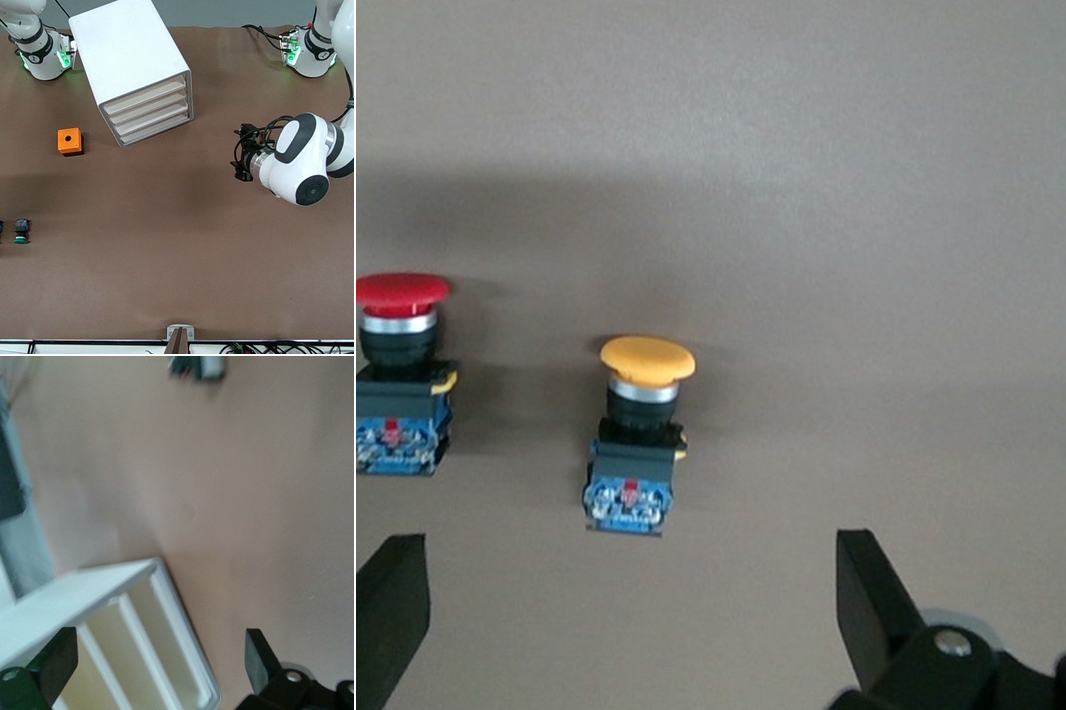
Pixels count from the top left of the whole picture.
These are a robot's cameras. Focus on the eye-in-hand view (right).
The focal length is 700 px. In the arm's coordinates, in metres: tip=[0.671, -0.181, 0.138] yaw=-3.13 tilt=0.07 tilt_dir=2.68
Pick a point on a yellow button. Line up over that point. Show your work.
Yellow button: at (640, 436)
Where the gripper would land: (630, 395)
Error right in the image ≈ 0.004 m
Error up in the image ≈ -0.019 m
Image right, in the arm's axes = (cos(yaw), sin(yaw)) = (cos(-3.13), sin(-3.13)) = (-1.000, -0.012)
Image up, in the arm's axes = (-sin(yaw), cos(yaw)) = (0.012, -1.000)
Move = error right × image right + error up × image up = 0.004 × (-1.000, -0.012) + (-0.019) × (0.012, -1.000) = (-0.004, 0.019) m
New position = tip + move = (0.671, -0.181) + (-0.004, 0.019) = (0.667, -0.162) m
Distance to move = √((-0.004)² + 0.019²) = 0.019 m
Already lined up (within 0.02 m)? 0.019 < 0.02, so yes
